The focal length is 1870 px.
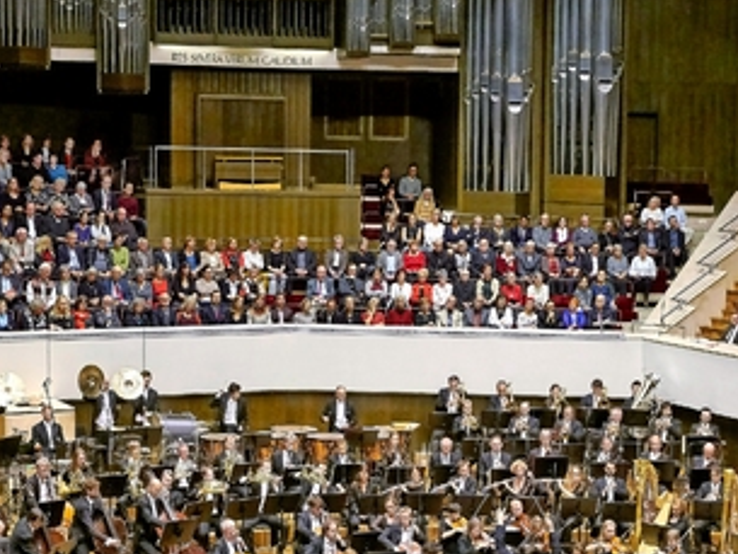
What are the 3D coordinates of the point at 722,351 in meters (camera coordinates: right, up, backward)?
(3.63, -0.77, -19.27)

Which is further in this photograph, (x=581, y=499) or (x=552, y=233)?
(x=552, y=233)

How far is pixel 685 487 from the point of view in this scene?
17.0 metres

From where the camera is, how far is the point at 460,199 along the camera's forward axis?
78.3 ft

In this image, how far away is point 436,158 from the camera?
82.6 ft

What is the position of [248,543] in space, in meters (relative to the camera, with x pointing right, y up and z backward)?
(-1.01, -2.22, -15.48)

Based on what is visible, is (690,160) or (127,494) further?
(690,160)

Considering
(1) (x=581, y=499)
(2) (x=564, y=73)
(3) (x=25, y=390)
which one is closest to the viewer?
(1) (x=581, y=499)

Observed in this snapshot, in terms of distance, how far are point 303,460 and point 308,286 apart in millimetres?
4222

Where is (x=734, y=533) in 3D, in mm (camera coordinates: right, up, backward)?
(3075, -2158, -15686)

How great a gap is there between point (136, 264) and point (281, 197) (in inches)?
96.4

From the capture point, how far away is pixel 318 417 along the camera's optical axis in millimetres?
21000

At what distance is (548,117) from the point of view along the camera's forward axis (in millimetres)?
23329

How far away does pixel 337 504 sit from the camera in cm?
1513

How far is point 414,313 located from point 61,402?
415cm

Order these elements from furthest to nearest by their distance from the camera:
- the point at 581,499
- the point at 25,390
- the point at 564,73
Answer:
the point at 564,73
the point at 25,390
the point at 581,499

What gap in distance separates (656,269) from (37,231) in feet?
23.3

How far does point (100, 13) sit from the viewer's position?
22731mm

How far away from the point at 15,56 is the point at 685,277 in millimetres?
8342

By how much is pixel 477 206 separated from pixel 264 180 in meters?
2.73

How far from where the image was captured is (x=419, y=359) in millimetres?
20726

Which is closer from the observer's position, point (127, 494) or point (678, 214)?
point (127, 494)

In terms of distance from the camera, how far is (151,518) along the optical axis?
48.6 ft
